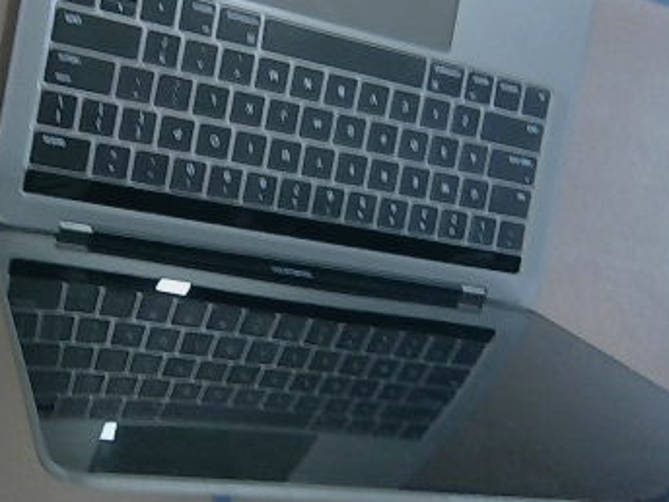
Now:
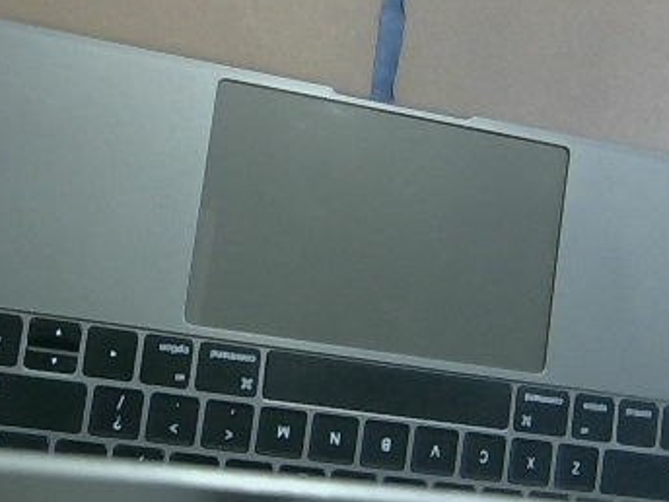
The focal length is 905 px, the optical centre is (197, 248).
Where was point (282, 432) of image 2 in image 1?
[273, 76]
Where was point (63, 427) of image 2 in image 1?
[126, 54]
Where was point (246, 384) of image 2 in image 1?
[250, 39]
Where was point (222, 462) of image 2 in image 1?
[232, 92]
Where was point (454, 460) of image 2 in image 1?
[385, 106]
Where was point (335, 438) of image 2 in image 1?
[308, 83]
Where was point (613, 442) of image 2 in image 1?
[491, 106]
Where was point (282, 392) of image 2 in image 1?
[275, 47]
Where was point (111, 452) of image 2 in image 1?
[158, 78]
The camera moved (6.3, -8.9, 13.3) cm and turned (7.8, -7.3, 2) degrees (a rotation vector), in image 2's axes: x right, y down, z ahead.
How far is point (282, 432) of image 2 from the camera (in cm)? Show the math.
Match in image 1: (273, 76)
Lens distortion: small
Corrected for the turn = (273, 76) rotated by (-7.8, 7.3, -2) degrees = (385, 195)
Disparity in y = 195 - 432 = -237 px
Pixels from centre = 195 - 248 = -53 px
Depth = (focal length · move down - pixels from centre · move ahead) / disparity = (905 · (-8.9) - (-53) · 13.3) / (-237) = (-8054.5 - (-704.9)) / (-237) = -7349.6 / (-237) = 31.0 cm
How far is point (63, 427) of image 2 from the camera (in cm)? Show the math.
Match in image 1: (126, 54)
Lens distortion: small
Corrected for the turn = (126, 54) rotated by (-7.8, 7.3, -2) degrees = (237, 181)
Disparity in y = 181 - 427 = -246 px
Pixels from centre = 181 - 248 = -67 px
Depth = (focal length · move down - pixels from centre · move ahead) / disparity = (905 · (-8.9) - (-67) · 13.3) / (-246) = (-8054.5 - (-891.1)) / (-246) = -7163.4 / (-246) = 29.1 cm
